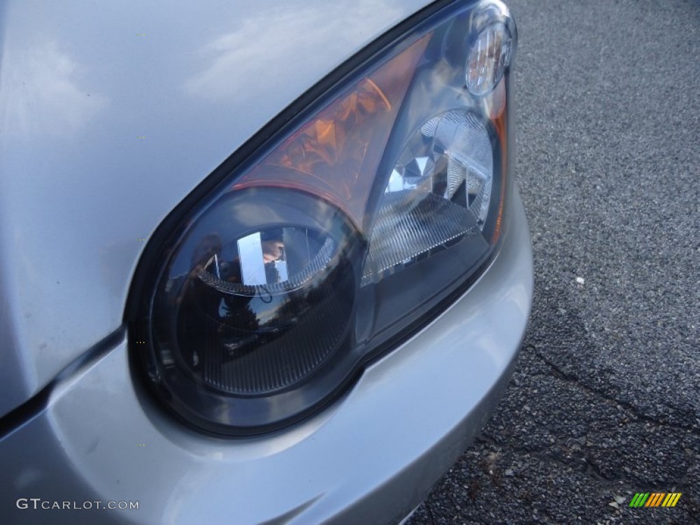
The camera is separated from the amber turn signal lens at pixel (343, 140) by 85cm.
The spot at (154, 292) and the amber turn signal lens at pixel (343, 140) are 19cm apart.
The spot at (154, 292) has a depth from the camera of 81cm.
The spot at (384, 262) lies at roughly 91cm from the camera.
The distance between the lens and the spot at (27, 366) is 77cm.
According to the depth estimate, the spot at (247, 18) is 85cm from the camera.
